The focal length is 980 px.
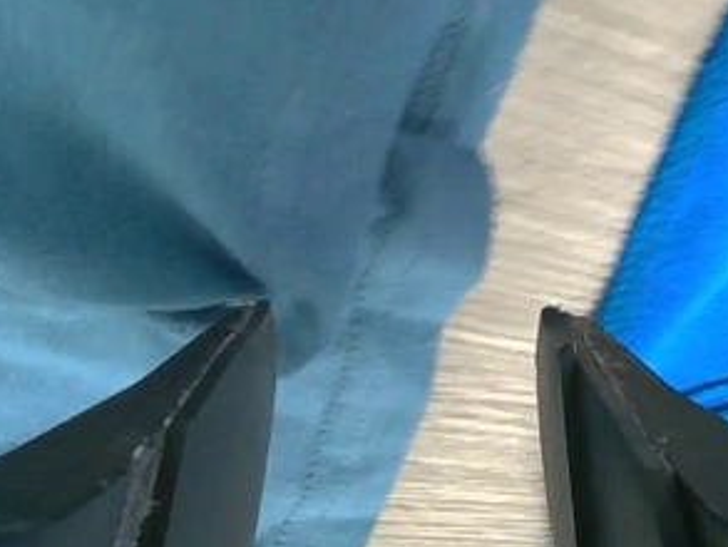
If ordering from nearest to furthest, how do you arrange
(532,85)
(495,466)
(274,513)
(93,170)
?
(93,170), (532,85), (274,513), (495,466)

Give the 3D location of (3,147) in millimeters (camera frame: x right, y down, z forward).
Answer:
(-51, -18, 142)

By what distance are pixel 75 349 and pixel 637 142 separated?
110mm

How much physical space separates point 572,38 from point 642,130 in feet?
0.09

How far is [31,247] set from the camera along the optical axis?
14.6 centimetres

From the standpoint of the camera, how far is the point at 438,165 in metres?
0.16

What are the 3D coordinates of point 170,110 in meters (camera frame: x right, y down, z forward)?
(-0.028, -0.024, 0.144)

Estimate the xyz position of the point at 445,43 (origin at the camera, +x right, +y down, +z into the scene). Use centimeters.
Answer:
(1.4, -3.8, 15.9)

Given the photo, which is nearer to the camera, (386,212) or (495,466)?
(386,212)

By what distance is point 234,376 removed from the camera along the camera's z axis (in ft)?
0.39

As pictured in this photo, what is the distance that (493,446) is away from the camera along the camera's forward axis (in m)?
0.23

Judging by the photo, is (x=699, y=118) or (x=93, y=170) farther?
(x=699, y=118)

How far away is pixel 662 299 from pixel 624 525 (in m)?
0.11

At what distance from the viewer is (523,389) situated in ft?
0.71

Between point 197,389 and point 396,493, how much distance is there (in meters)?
0.13

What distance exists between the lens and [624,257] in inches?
7.89

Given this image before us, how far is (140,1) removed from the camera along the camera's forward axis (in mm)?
137

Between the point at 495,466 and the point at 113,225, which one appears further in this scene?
the point at 495,466

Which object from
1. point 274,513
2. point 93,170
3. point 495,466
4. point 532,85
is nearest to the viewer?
point 93,170

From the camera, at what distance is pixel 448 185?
160mm

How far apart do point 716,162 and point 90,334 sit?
4.75 inches

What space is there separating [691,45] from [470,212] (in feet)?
0.18

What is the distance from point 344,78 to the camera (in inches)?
5.94
